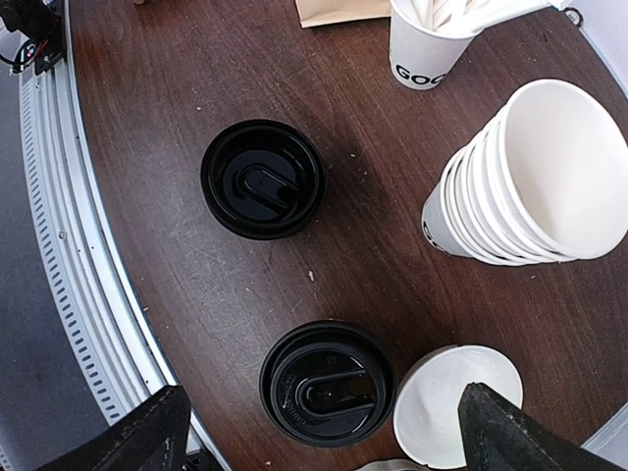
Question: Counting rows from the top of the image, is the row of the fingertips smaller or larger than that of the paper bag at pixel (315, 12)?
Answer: larger

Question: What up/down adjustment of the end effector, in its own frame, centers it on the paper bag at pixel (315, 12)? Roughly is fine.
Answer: 0.19 m up

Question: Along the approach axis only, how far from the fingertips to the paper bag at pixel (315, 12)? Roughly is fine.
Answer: 0.33 m

